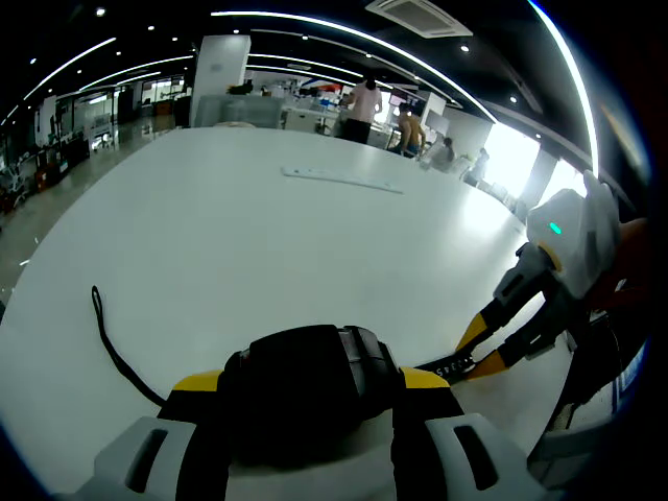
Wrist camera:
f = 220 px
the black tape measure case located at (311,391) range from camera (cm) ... 6.8
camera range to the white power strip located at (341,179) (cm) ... 46.4
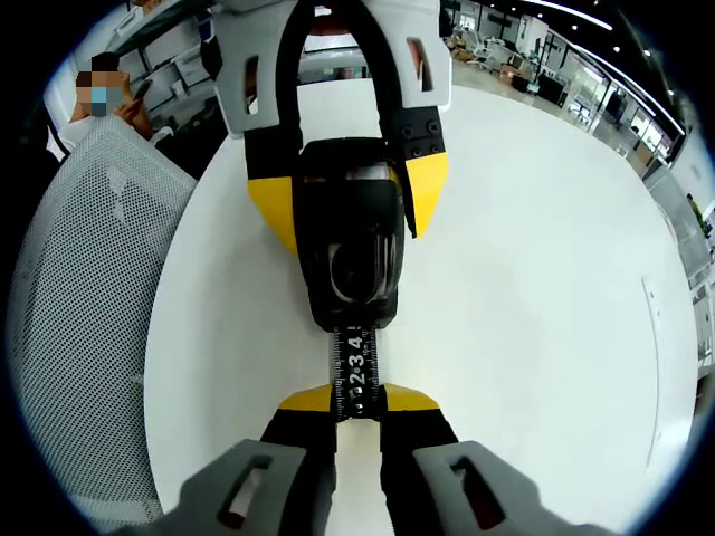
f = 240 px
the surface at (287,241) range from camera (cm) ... 11.4
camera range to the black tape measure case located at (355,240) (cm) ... 8.9
